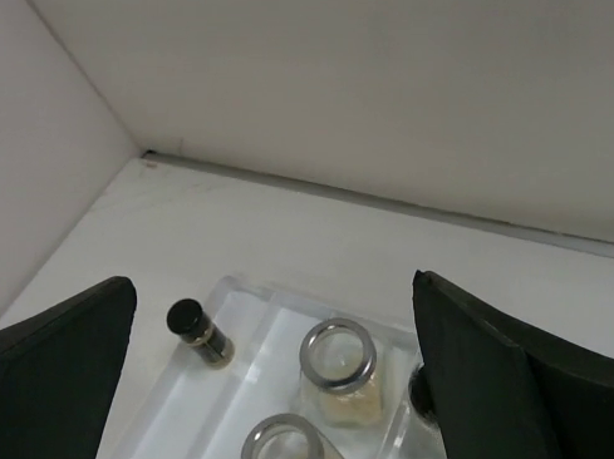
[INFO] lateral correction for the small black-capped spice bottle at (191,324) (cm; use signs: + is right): -9.5
